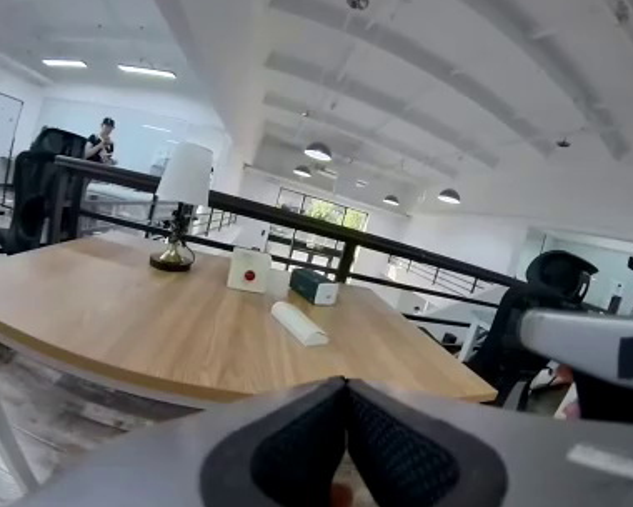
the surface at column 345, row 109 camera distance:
474.7 cm.
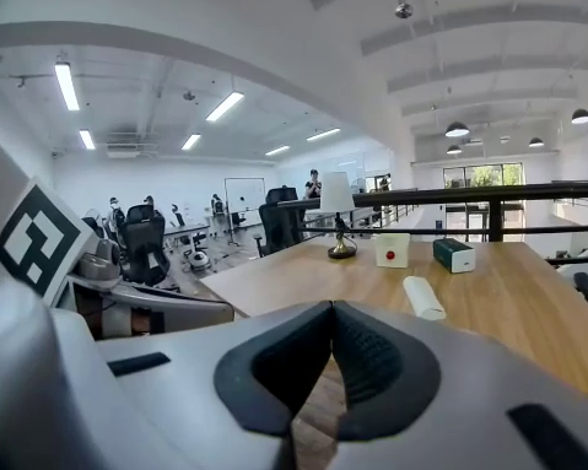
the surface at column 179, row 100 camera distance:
348.3 cm.
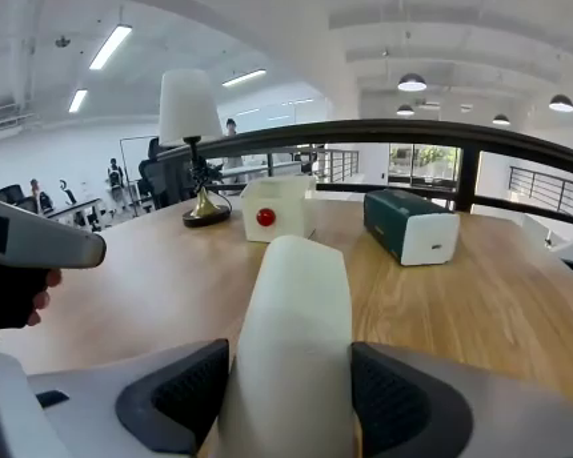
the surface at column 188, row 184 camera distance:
120.7 cm.
